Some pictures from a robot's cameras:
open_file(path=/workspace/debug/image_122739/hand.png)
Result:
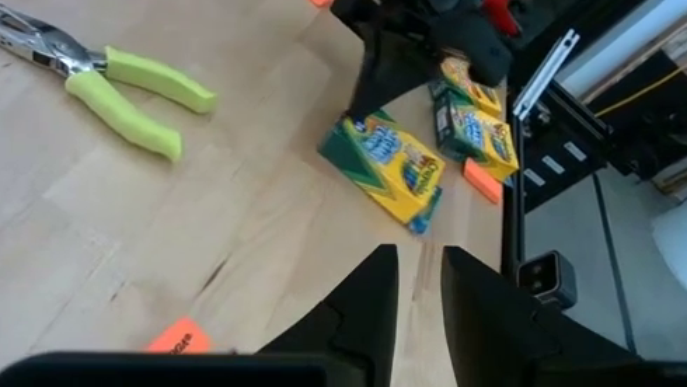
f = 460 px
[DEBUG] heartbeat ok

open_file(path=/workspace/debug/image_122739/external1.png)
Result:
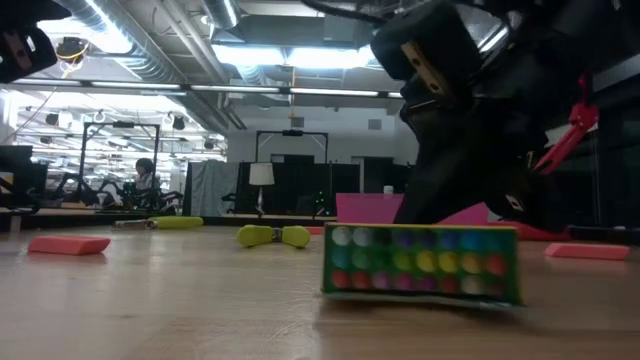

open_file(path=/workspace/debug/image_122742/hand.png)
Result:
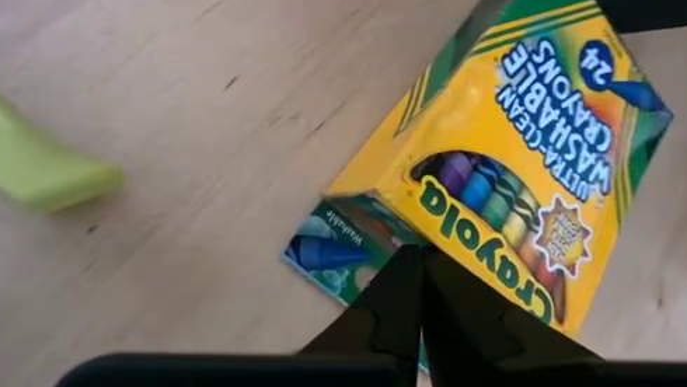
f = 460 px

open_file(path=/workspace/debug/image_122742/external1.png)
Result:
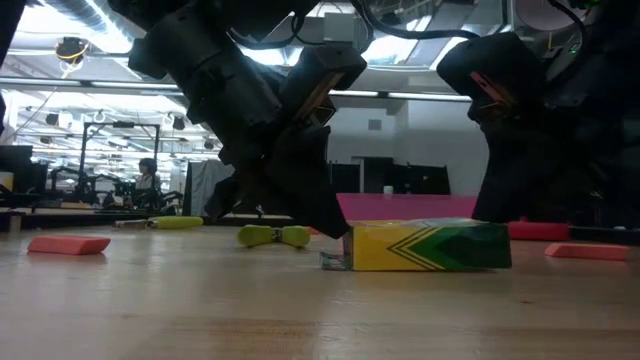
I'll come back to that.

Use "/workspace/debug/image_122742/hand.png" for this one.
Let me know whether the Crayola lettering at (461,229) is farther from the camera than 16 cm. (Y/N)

N

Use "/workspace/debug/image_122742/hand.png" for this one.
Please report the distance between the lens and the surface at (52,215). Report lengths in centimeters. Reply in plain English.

The depth of the surface at (52,215) is 9.7 cm.

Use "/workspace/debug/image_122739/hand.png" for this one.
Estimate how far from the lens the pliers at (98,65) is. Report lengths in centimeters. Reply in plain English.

The distance from the camera to the pliers at (98,65) is 29.2 cm.

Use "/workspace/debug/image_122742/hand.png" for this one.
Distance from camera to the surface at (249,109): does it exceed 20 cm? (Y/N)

N

